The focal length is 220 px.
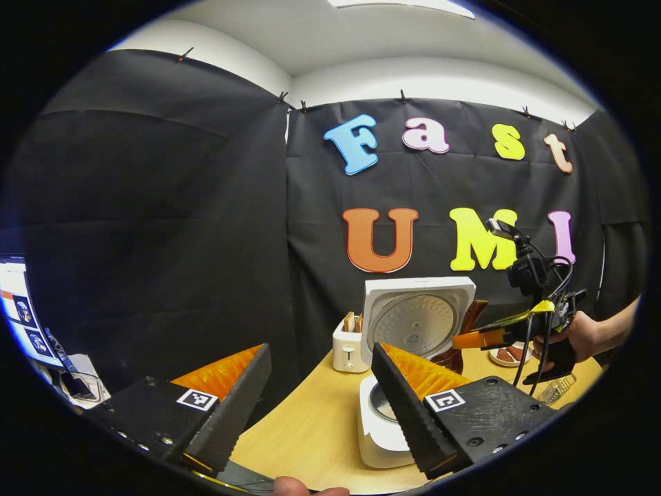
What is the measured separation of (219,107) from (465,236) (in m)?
1.197

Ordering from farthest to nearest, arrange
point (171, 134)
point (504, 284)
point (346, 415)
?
point (504, 284) > point (171, 134) > point (346, 415)

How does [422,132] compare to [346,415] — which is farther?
[422,132]

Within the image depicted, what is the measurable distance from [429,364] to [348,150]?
105.2 cm

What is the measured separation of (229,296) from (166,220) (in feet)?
1.243

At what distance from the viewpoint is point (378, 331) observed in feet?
1.345

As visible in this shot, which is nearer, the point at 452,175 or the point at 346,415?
the point at 346,415

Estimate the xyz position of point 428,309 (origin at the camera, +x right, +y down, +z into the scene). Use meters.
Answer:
(0.196, 0.139, 0.392)

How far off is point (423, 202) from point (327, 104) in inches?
31.67

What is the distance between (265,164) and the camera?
0.880 meters

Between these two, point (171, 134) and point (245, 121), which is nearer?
point (171, 134)

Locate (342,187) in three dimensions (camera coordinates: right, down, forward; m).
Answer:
(0.056, -0.316, 0.980)

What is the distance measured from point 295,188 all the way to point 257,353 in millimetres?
977

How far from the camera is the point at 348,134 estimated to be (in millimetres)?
955

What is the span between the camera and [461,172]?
2.698 ft

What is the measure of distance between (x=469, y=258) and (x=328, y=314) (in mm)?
706

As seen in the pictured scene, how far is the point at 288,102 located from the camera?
104.8 centimetres

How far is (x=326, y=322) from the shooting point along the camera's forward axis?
999 millimetres

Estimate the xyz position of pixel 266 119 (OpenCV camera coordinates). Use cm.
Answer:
(-30.6, -69.5, 85.0)

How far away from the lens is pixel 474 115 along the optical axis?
762 millimetres

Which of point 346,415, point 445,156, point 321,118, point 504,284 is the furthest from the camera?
point 321,118

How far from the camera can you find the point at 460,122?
0.795 metres

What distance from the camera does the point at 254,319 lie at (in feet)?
2.675
